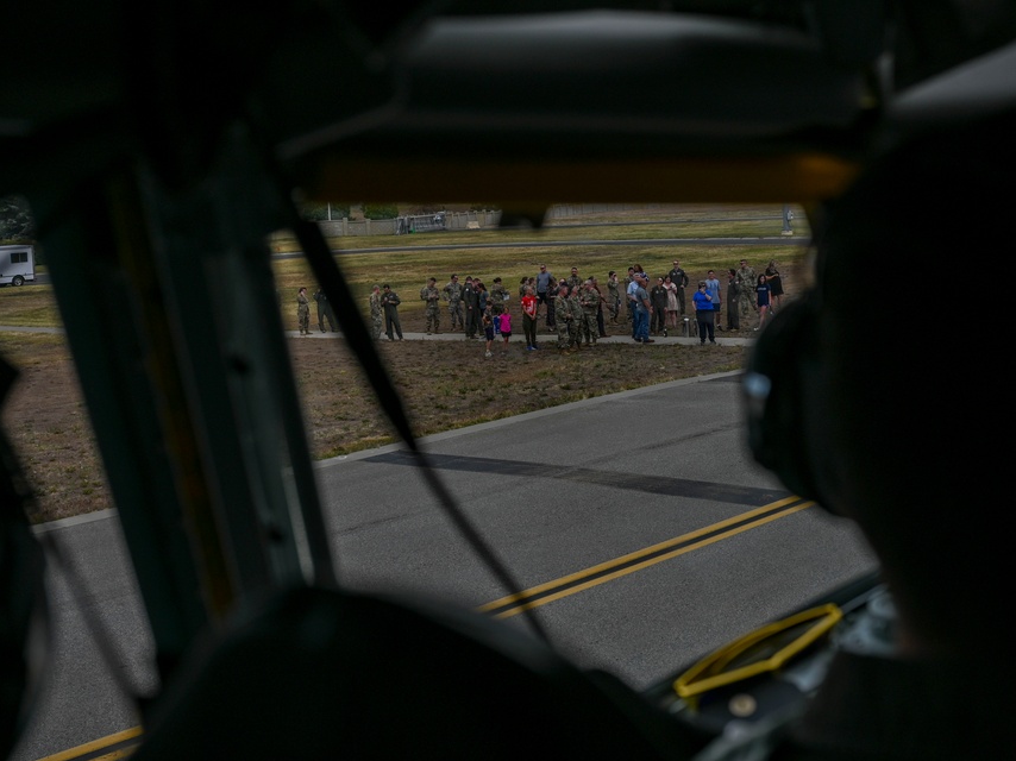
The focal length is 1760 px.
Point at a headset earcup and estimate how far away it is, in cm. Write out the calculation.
Location: (783, 396)
Endpoints: (783, 482), (788, 306)
Apparent size = sqrt((788 - 783)^2 + (482 - 306)^2) = 176 px
Actual size ≈ 10.0 cm
Depth = focal length * actual size / apparent size = 1760 * 10.0 / 176 = 100.0 cm
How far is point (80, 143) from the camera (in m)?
1.138
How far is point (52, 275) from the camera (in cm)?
116.8
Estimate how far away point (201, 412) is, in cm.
115.5
